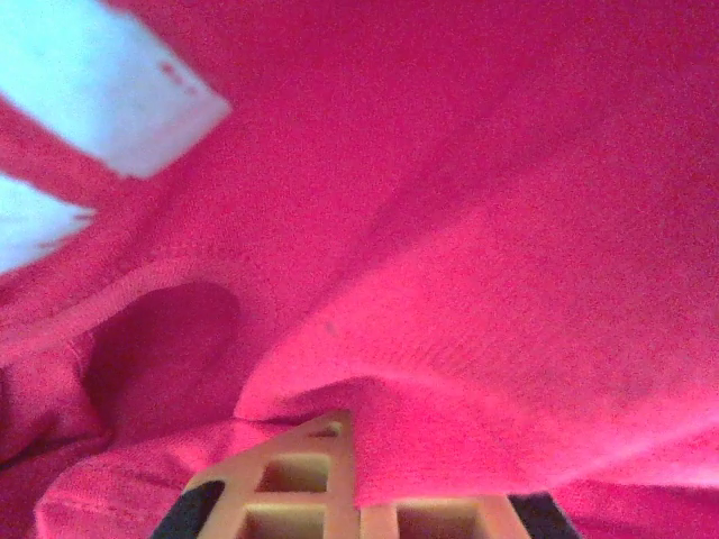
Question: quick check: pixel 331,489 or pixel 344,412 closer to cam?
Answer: pixel 331,489

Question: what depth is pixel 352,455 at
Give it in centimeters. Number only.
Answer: 7.0

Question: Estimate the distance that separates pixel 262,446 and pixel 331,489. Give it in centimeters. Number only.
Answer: 1.8

